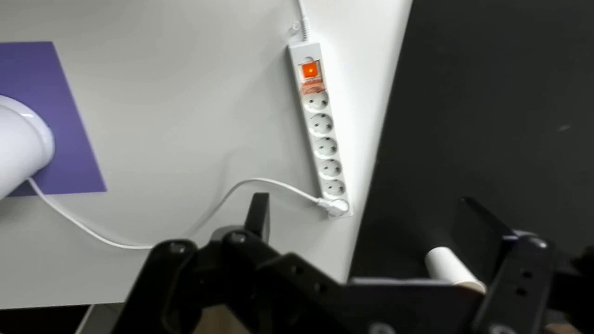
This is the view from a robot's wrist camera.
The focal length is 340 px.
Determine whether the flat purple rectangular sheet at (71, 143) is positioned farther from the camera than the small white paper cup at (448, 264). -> Nope.
